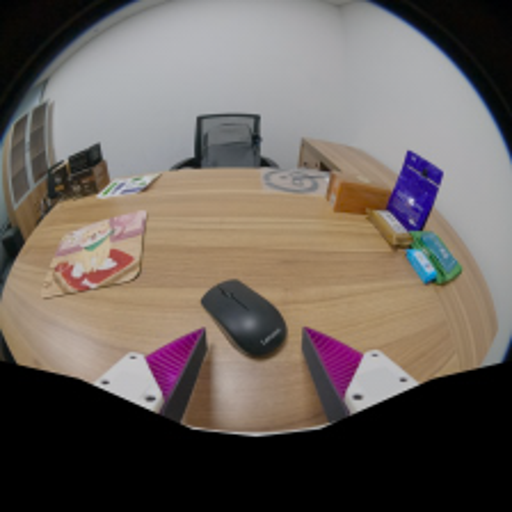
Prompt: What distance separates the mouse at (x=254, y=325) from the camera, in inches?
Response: Maybe 7 in.

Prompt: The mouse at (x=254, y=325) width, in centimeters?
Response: My estimate is 6 cm.

